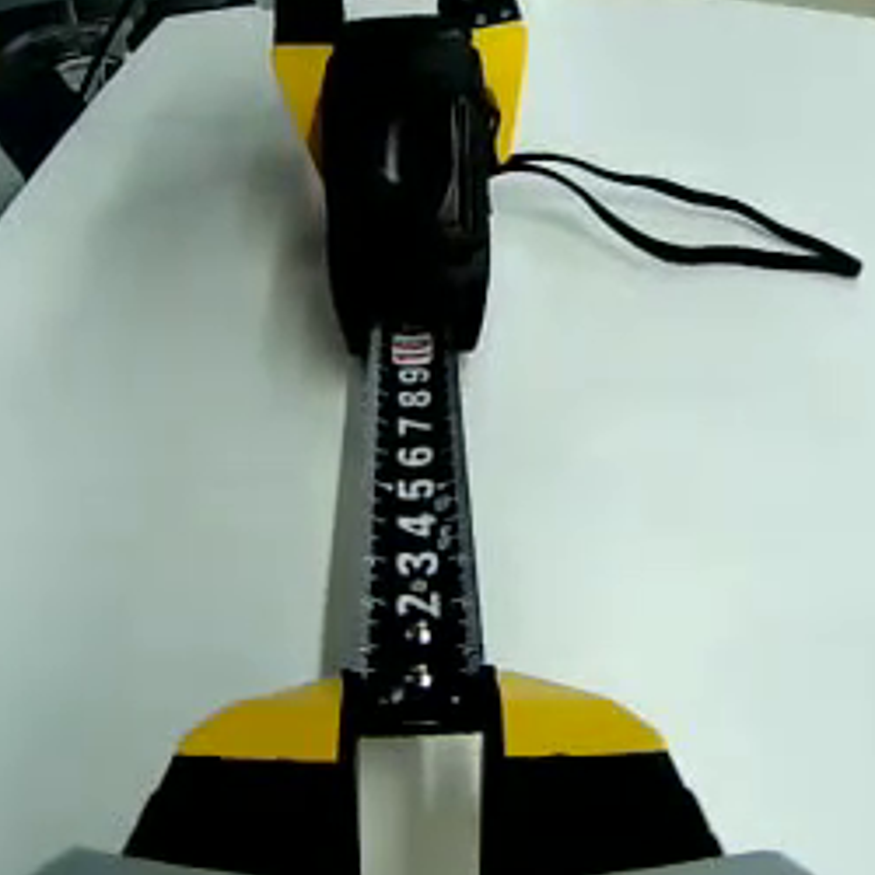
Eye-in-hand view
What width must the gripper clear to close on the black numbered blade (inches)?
0.8 in.
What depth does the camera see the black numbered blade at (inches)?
4.6 in.
